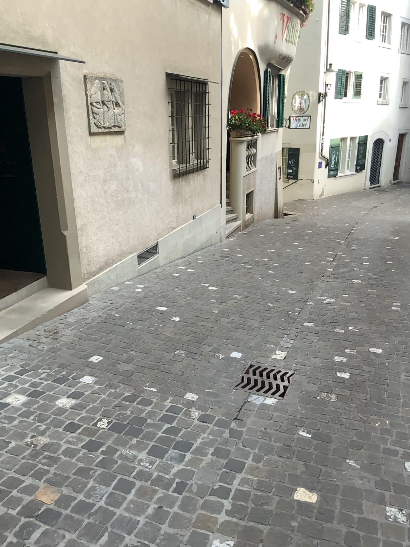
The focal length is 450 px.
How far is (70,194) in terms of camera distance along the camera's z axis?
477cm

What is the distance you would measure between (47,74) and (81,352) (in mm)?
2544

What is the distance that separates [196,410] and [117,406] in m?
0.51

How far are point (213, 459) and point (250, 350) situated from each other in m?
1.60

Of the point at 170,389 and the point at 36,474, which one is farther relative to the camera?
the point at 170,389

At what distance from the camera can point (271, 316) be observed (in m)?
4.88

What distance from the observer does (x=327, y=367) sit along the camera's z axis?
3678 millimetres

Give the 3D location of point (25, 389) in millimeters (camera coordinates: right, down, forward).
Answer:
(-1210, 822, 3078)

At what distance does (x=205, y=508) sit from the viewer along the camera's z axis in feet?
6.91

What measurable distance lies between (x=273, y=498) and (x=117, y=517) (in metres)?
0.74

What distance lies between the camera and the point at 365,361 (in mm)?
3775

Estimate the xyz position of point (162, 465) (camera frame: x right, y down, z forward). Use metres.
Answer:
(-0.22, 1.04, 2.39)

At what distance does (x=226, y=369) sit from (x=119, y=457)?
4.40 ft

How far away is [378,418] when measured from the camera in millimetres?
2902

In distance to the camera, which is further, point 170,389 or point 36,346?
point 36,346

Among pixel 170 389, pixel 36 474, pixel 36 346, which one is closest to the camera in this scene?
pixel 36 474

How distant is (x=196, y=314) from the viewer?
4.82 m

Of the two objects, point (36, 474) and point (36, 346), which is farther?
point (36, 346)

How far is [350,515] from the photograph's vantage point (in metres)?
2.08

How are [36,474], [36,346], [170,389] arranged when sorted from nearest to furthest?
[36,474] < [170,389] < [36,346]

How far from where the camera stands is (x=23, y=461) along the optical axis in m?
2.34

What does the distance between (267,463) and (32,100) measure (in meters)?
3.81

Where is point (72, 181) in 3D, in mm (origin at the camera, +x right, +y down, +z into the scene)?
(-1414, -923, 4883)
